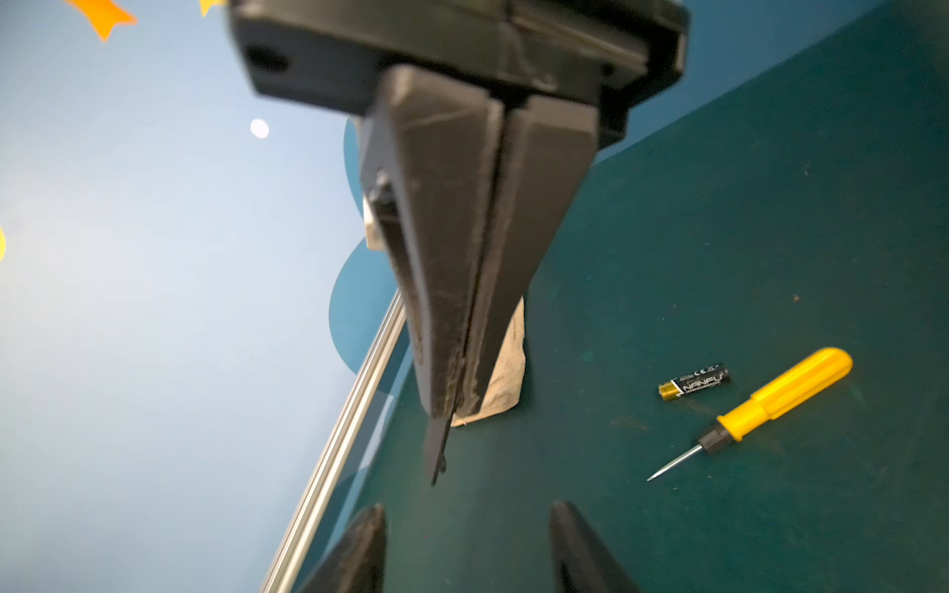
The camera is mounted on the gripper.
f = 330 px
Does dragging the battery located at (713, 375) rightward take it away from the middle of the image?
yes
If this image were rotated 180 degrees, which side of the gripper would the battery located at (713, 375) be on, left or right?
left
